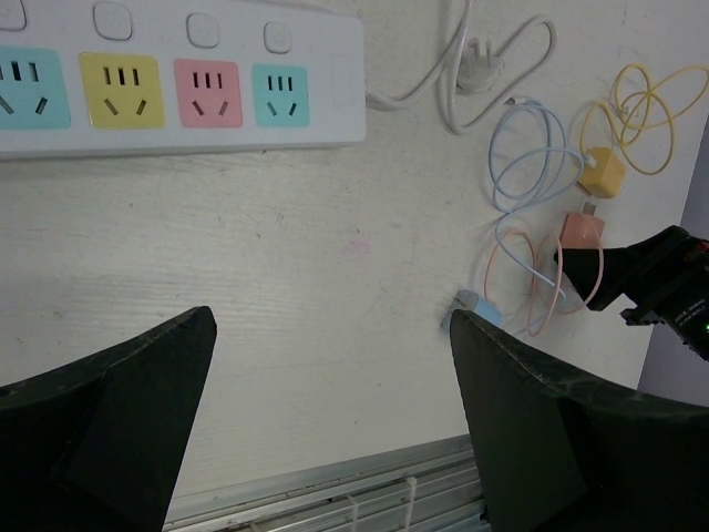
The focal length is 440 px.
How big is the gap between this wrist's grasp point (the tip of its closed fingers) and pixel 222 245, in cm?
15.7

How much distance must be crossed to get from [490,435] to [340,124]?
0.218 m

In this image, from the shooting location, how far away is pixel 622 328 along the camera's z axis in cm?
61.4

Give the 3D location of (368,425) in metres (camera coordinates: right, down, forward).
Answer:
(0.020, 0.138, 0.386)

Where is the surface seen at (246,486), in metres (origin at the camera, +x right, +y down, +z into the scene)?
(-0.077, 0.167, 0.333)

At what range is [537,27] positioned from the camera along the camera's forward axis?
0.399 metres

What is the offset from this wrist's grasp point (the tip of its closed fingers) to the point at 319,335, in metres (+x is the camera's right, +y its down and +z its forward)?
(-0.015, 0.034, 0.189)

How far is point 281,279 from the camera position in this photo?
0.311m

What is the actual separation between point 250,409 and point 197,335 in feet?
0.662

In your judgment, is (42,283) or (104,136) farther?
(42,283)

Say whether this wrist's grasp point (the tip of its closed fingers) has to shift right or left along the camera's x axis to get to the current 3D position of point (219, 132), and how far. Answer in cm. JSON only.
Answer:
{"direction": "left", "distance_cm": 6.4}

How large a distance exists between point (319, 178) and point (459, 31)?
170mm

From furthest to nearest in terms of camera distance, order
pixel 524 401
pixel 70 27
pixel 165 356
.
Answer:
1. pixel 70 27
2. pixel 165 356
3. pixel 524 401

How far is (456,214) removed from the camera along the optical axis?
391 mm

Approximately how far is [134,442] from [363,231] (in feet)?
0.855

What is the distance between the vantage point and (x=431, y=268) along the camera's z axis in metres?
0.388

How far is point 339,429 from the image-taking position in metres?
0.369

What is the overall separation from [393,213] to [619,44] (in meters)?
0.352

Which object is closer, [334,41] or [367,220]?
[334,41]

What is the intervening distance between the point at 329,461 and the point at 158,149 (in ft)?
0.924

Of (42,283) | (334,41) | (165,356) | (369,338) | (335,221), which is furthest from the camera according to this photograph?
(369,338)

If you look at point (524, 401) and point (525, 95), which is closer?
point (524, 401)

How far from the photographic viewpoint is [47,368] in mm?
243

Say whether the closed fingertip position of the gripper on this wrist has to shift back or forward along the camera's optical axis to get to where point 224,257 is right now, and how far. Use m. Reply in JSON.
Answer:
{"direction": "forward", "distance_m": 0.135}

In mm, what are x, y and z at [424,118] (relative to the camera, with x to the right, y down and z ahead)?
(63, -123, 350)

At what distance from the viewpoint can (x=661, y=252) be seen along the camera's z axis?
0.380 metres

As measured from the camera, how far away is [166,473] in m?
0.114
